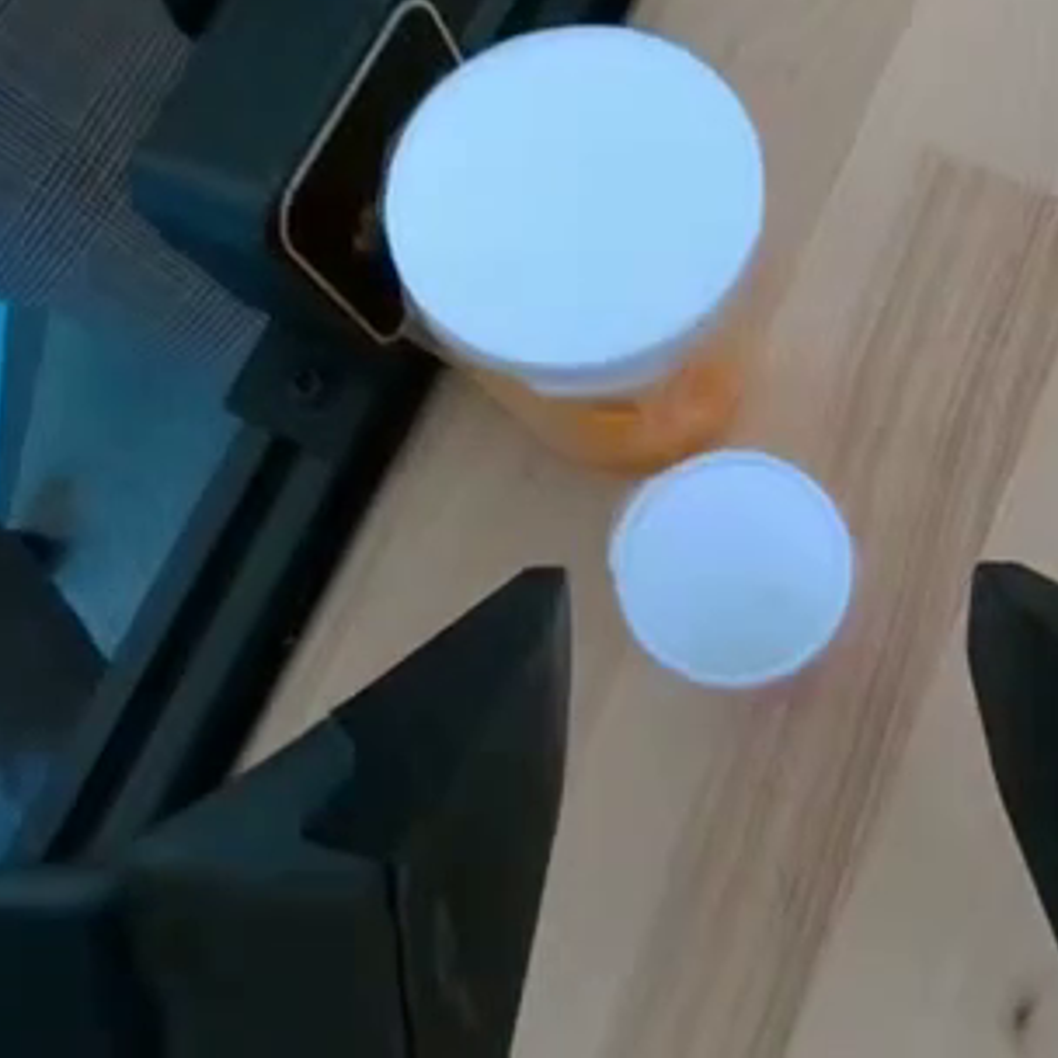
**Question:** If the image were displayed upside down on a monitor, which of the larger orange bottle at (579, 245) or the small white-capped bottle at (732, 562) would a viewer see further up the screen? Format: JSON
**Answer:** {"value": "the small white-capped bottle"}

**Question:** In image coordinates where y increases downward, which object has the bigger y value: the small white-capped bottle at (732, 562) or the larger orange bottle at (579, 245)? Format: JSON
**Answer:** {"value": "the small white-capped bottle"}

**Question:** Does dragging the small white-capped bottle at (732, 562) rightward take it away from the middle of the image? Format: JSON
**Answer:** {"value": "yes"}

